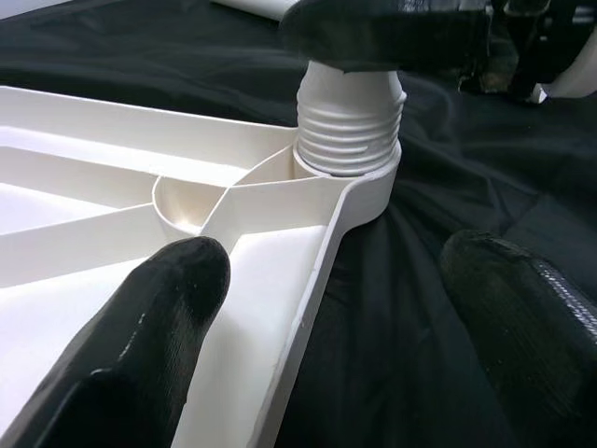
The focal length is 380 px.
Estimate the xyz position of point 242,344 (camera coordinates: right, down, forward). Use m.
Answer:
(-0.023, 0.048, 0.148)

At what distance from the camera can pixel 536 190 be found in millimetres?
213

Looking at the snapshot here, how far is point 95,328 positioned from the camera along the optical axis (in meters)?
0.06

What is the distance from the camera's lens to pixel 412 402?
0.456 ft

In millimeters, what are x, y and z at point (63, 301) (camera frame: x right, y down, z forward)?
(-106, 35, 168)

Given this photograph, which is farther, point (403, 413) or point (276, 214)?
point (276, 214)

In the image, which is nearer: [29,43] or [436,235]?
[436,235]

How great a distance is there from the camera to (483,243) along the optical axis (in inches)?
3.40

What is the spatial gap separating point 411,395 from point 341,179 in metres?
0.09

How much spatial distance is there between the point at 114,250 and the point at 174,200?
3.7 cm

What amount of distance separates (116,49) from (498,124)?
343mm

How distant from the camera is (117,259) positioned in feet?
0.59

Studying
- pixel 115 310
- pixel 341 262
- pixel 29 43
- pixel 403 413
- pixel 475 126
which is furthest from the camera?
pixel 29 43

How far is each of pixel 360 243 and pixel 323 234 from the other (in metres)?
0.02

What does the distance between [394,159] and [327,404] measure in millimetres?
117

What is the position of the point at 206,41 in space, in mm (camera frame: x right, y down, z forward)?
(-93, -178, 370)

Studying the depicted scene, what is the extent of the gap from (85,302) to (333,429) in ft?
0.39

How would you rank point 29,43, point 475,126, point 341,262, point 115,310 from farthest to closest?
1. point 29,43
2. point 475,126
3. point 341,262
4. point 115,310

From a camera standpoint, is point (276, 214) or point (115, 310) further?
point (276, 214)

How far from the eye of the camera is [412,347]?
0.502ft

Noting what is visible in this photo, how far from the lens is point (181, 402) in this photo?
0.07 metres

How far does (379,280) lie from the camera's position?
176 mm

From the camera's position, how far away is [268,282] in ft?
0.56
